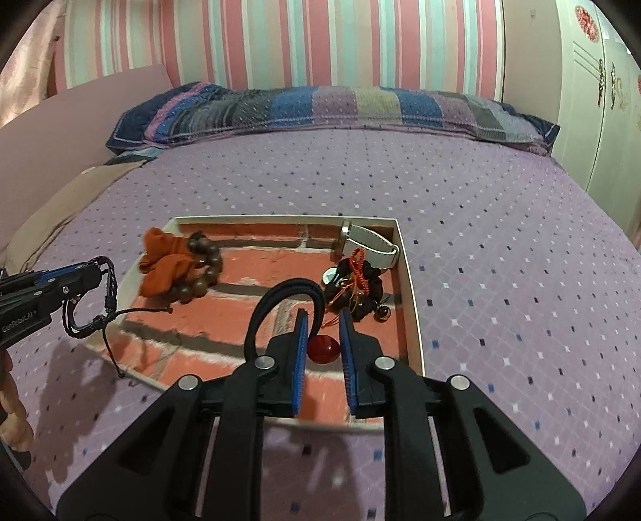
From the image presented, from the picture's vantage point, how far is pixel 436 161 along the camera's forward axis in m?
0.555

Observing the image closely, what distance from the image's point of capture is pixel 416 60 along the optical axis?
3.418ft

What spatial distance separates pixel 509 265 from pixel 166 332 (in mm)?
438

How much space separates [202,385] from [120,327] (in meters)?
0.268

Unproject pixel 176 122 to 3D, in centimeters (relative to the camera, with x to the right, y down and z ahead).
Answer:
(-66.5, -61.8, 89.0)

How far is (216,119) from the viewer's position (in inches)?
33.57

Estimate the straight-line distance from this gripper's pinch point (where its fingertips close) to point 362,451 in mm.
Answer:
114

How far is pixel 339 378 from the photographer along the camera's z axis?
0.188m

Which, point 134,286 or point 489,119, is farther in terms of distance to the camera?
point 489,119

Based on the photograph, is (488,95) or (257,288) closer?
(257,288)

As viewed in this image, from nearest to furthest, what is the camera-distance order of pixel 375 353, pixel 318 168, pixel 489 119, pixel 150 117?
pixel 375 353
pixel 318 168
pixel 489 119
pixel 150 117

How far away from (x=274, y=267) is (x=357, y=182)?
256mm

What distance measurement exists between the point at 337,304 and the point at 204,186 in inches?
17.14

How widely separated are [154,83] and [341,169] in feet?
5.283

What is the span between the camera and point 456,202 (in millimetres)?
392

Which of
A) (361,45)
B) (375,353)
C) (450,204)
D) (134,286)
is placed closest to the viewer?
(375,353)

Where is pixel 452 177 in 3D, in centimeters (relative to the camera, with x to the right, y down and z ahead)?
(29.6, -17.3, 47.6)

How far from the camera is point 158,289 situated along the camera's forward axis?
0.226 metres

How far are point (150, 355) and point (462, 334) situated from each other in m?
0.321

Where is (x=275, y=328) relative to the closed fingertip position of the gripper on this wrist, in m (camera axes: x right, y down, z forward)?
(-0.044, 0.034, 0.100)

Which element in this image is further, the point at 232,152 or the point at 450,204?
the point at 232,152

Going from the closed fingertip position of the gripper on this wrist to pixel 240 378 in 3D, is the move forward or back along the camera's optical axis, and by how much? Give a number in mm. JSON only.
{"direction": "back", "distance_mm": 62}

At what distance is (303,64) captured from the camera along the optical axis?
1.165 m

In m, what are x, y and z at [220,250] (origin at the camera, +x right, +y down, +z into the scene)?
(-0.136, -0.006, 0.322)

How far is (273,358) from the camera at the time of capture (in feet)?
0.258

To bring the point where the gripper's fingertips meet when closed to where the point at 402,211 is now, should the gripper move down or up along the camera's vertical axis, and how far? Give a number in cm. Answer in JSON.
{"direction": "up", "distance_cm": 10.4}

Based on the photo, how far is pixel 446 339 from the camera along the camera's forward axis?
207mm
